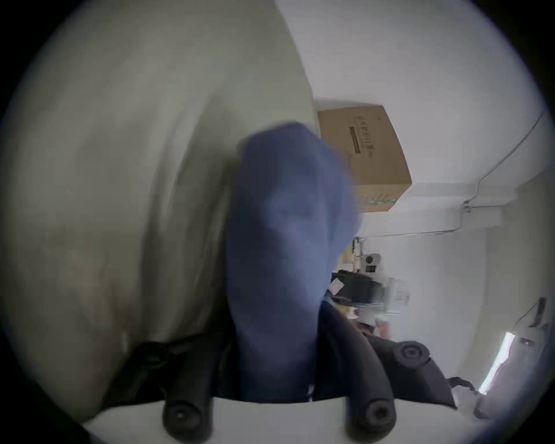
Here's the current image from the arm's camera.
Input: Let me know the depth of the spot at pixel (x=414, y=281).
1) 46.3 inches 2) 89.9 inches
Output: 2) 89.9 inches
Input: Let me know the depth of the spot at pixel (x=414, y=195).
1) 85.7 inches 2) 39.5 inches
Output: 1) 85.7 inches
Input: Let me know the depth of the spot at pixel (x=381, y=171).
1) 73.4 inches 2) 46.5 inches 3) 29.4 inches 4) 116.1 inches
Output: 3) 29.4 inches
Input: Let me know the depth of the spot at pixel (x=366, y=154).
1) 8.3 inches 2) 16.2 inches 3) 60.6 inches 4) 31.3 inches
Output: 4) 31.3 inches
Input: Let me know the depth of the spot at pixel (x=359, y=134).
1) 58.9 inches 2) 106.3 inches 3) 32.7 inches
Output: 3) 32.7 inches
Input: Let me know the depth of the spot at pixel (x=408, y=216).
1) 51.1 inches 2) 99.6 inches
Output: 2) 99.6 inches
